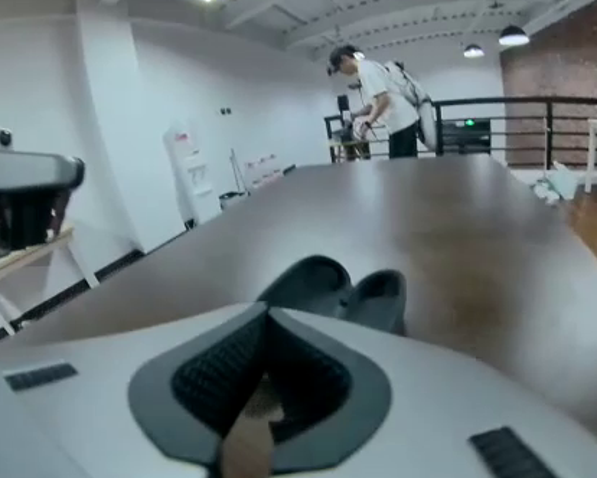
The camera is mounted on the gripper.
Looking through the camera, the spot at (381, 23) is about 336cm away.
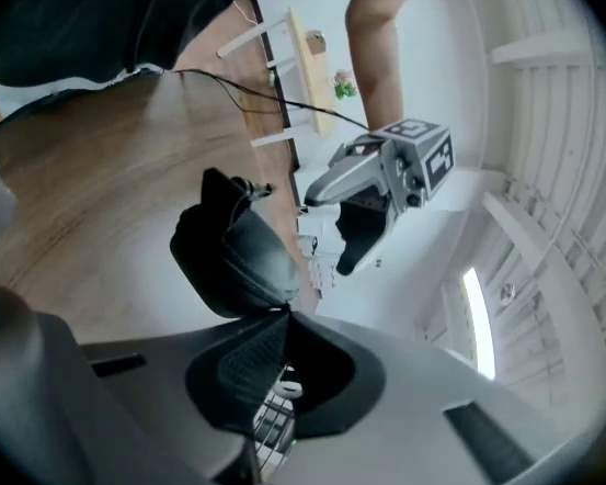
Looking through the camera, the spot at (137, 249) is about 22cm away.
